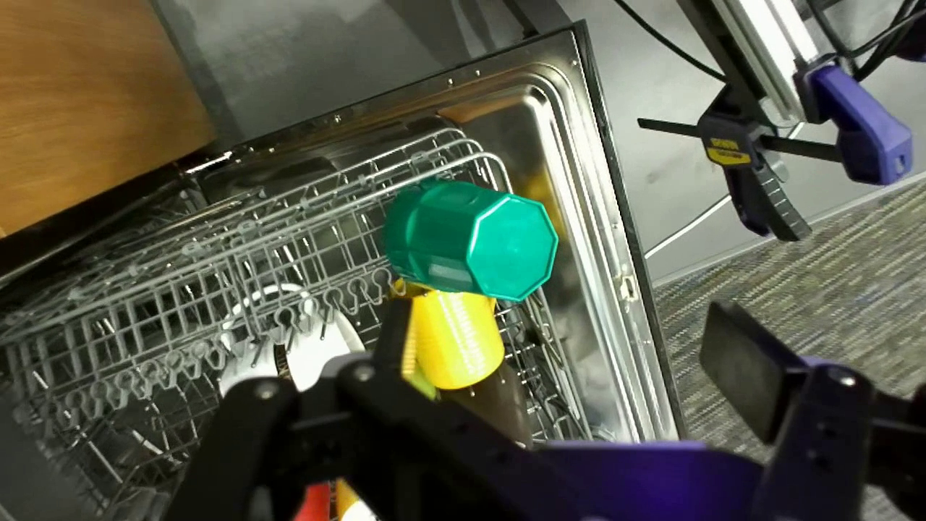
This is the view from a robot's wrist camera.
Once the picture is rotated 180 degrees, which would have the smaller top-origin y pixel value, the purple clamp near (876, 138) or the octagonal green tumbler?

the octagonal green tumbler

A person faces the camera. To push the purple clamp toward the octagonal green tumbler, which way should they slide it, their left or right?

right

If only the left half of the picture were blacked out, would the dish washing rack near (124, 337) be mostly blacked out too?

yes

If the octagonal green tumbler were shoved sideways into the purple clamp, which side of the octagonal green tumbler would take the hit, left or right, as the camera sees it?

right

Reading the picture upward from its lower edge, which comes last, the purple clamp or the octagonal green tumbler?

the purple clamp

